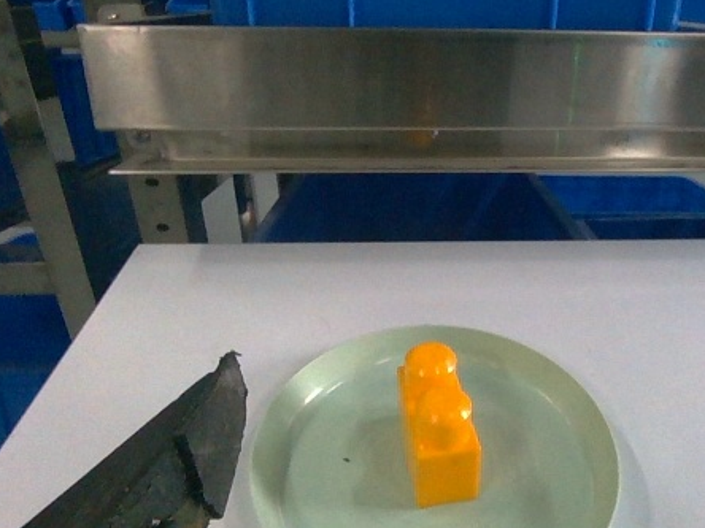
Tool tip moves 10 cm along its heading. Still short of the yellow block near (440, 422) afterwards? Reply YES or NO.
YES
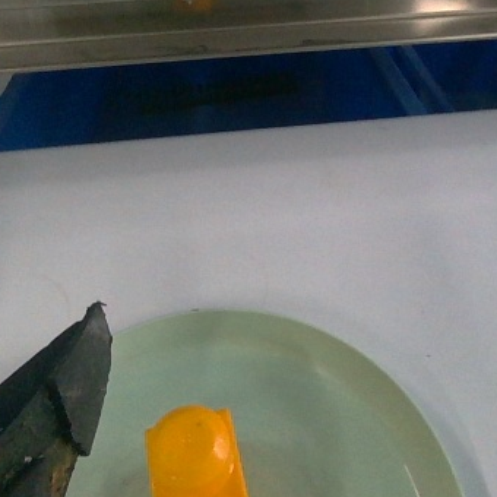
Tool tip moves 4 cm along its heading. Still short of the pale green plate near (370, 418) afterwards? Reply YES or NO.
YES
